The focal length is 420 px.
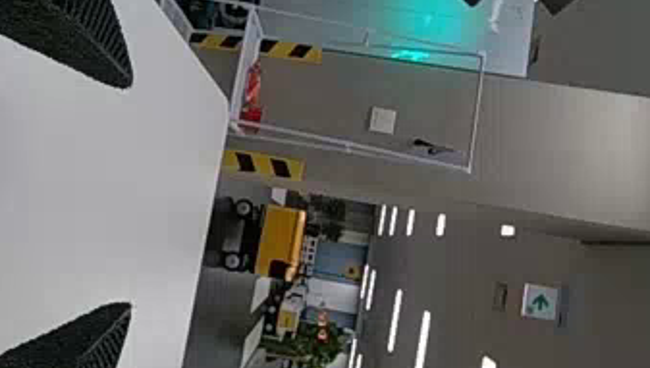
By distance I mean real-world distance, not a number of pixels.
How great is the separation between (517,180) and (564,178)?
22.6 cm

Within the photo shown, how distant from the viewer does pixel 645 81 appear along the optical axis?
2787 millimetres

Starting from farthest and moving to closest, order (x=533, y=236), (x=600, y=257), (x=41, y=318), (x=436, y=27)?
(x=533, y=236) → (x=600, y=257) → (x=436, y=27) → (x=41, y=318)

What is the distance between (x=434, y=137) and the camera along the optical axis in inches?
85.82

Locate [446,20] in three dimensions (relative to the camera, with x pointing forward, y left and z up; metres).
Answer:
(2.350, -0.660, 0.899)

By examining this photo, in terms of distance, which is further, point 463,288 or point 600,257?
point 463,288

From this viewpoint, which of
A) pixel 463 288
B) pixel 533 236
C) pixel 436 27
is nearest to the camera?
pixel 436 27

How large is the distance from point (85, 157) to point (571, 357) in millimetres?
3301

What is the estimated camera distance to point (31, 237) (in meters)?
0.245

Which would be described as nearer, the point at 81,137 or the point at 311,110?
the point at 81,137

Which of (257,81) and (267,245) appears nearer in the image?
(257,81)

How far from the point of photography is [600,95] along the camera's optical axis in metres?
2.217

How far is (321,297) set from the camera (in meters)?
12.145

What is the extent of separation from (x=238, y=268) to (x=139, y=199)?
3869 millimetres

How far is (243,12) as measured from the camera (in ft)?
7.781

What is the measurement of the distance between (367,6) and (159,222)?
7.245 ft

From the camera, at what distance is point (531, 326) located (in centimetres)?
337.7

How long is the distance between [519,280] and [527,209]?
1899mm

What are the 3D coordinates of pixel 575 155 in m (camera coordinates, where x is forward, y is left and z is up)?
(2.172, -1.255, 0.144)

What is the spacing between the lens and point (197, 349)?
3717 mm

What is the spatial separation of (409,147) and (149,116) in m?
1.898

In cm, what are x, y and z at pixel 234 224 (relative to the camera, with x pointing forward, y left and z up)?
(443.9, 98.2, -43.7)

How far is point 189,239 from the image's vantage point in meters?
0.548
